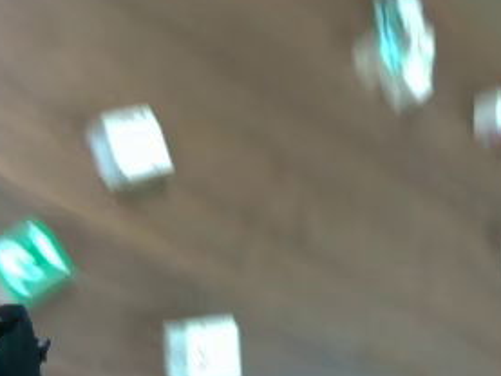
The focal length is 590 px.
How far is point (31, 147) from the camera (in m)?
0.311
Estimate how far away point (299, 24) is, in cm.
46.1
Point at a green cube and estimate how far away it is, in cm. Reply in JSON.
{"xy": [22, 263], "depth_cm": 26.6}
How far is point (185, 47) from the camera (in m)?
0.389
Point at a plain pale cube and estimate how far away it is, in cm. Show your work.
Location: (203, 340)
Endpoints: (167, 355), (239, 349)
Span in pixels = √((239 − 167)² + (355 − 349)²) = 72 px
Real span ≈ 3.9 cm
Distance = focal length × real span / span in pixels = 590 × 3.9 / 72 = 32.0 cm
